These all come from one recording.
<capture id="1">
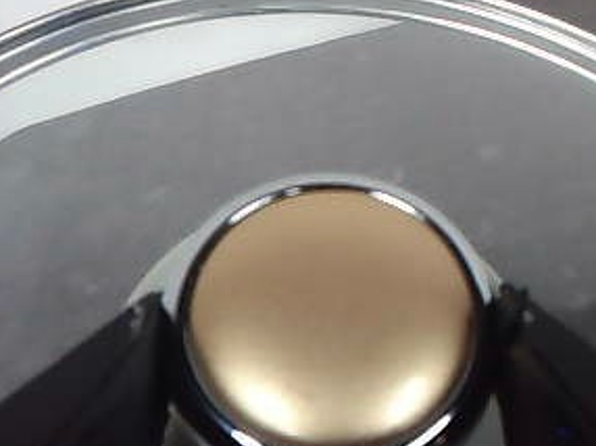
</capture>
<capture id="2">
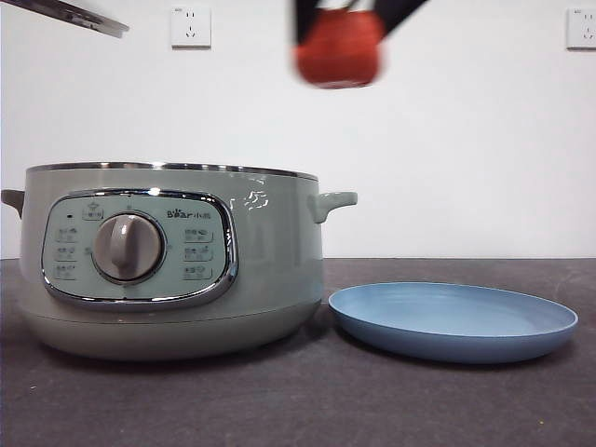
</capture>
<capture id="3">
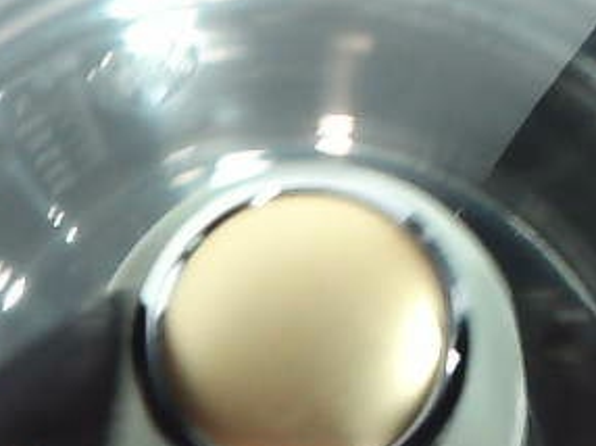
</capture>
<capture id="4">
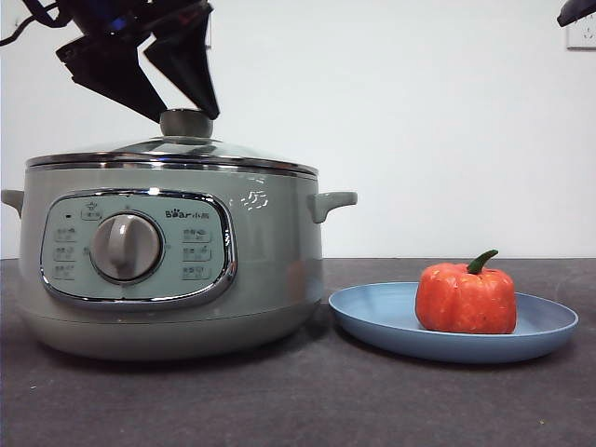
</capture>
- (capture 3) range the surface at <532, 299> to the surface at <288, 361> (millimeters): 139
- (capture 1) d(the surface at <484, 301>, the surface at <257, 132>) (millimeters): 640
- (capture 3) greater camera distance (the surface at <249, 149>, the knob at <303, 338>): surface at <249, 149>
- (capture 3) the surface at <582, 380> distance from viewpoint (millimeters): 114
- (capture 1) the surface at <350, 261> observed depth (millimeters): 120
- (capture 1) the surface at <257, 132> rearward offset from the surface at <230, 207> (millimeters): 628
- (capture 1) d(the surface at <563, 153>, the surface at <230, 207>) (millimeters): 533
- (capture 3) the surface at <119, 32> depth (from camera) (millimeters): 221
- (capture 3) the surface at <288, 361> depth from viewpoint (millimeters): 124
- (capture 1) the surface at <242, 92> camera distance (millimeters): 797
